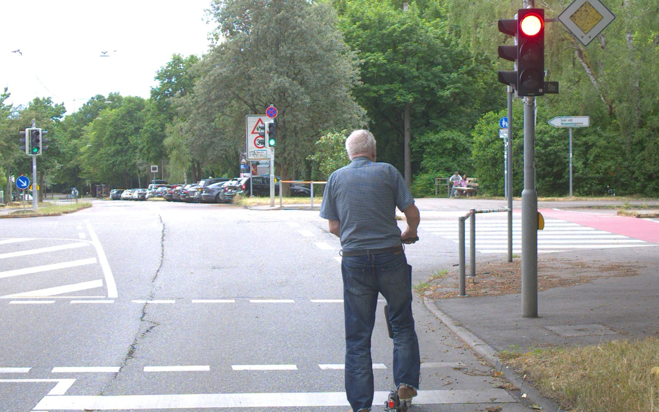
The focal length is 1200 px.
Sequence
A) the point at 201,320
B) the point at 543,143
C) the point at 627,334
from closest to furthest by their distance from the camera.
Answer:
the point at 627,334, the point at 201,320, the point at 543,143

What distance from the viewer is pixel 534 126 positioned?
46.0 metres

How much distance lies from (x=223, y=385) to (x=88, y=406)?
1.20 metres

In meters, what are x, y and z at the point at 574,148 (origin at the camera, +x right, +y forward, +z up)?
(8.84, 43.36, 2.06)

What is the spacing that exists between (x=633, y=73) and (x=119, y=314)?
31837 millimetres

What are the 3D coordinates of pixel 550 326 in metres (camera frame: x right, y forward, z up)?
(2.15, 11.72, -1.16)

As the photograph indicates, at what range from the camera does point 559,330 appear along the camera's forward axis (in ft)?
37.5

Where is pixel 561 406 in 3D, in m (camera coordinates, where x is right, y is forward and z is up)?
(1.48, 7.68, -1.27)

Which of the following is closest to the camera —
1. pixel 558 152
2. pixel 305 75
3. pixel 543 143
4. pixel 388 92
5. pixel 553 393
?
pixel 553 393

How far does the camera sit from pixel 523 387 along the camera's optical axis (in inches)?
344

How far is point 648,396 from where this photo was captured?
7.01m

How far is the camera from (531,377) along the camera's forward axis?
8.71m

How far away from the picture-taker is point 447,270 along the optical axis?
18771mm

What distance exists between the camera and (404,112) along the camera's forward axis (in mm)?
66315

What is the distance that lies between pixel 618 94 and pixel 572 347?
36250mm

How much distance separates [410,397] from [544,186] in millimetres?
32478

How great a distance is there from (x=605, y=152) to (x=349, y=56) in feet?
69.2

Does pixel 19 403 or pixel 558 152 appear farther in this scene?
pixel 558 152

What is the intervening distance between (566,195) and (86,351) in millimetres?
35440

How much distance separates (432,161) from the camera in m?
60.5

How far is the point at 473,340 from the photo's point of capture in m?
11.1

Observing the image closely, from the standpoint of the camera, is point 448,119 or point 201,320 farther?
point 448,119
